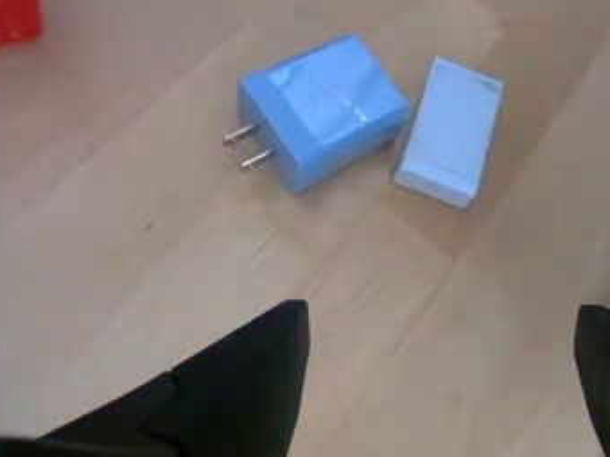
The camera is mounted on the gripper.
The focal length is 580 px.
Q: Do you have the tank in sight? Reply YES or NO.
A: NO
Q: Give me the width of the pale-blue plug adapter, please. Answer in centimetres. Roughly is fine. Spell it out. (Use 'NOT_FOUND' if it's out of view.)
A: six centimetres
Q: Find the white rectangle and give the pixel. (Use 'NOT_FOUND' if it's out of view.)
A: column 447, row 131
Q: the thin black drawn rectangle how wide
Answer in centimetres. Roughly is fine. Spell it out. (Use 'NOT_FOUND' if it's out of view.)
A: NOT_FOUND
